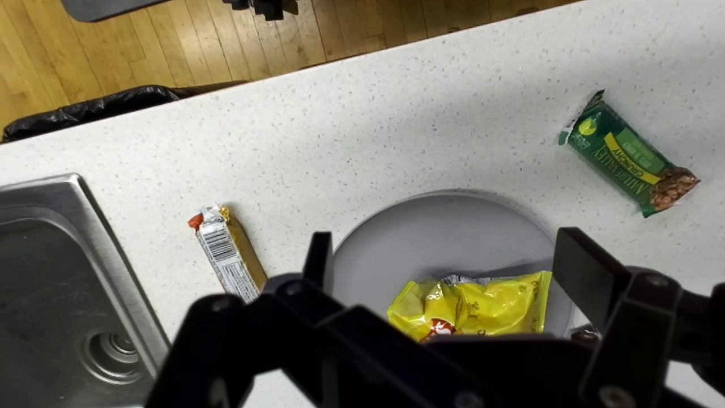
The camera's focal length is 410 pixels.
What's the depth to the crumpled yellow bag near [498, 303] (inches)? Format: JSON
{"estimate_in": 15.1}
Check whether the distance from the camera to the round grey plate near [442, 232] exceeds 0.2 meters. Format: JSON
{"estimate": true}
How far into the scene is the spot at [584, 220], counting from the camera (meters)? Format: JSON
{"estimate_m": 0.405}
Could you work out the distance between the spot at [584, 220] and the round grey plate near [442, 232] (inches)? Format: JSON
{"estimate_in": 5.4}
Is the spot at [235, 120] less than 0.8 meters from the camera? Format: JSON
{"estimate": true}
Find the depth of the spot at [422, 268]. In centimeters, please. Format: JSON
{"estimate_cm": 43.3}
